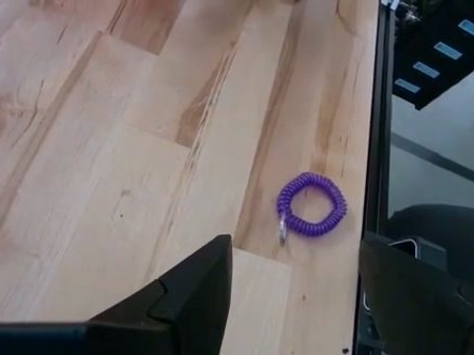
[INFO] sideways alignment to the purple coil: 23 millimetres to the right.
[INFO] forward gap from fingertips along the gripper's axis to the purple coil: 145 millimetres.
